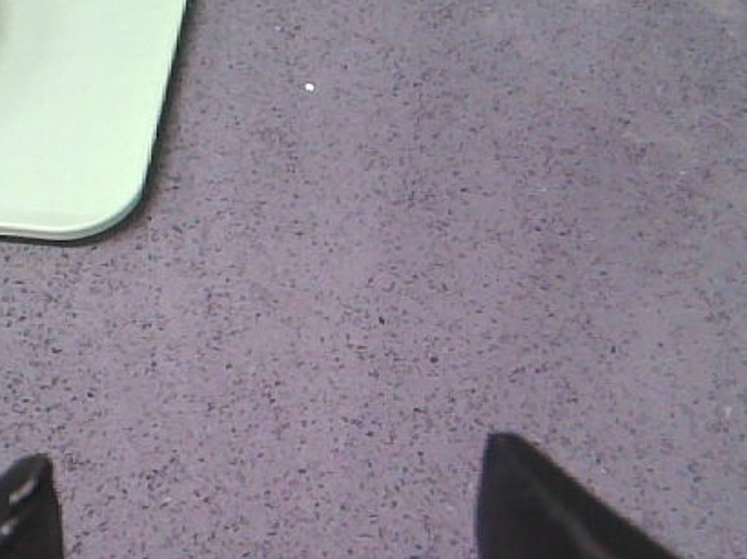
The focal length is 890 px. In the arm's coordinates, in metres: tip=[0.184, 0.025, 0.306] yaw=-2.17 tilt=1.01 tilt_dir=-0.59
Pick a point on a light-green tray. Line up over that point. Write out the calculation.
Light-green tray: at (24, 133)
Going straight down, the gripper lands: below the picture
Gap right in the picture ~ -0.120 m
Gap up in the picture ~ 0.264 m
Picture right, in the arm's axes = (cos(yaw), sin(yaw)) = (cos(-2.17), sin(-2.17)) = (-0.564, -0.826)
Picture up, in the arm's axes = (-sin(yaw), cos(yaw)) = (0.826, -0.564)
Move = gap right * picture right + gap up * picture up = -0.120 * (-0.564, -0.826) + 0.264 * (0.826, -0.564) = (0.286, -0.050) m
Target = tip + move = (0.184, 0.025) + (0.286, -0.050) = (0.470, -0.025) m
Distance to move = sqrt(0.286**2 + (-0.050)**2) = 0.290 m
Lined up to begin with (within 0.02 m)? 0.290 >= 0.02, so no
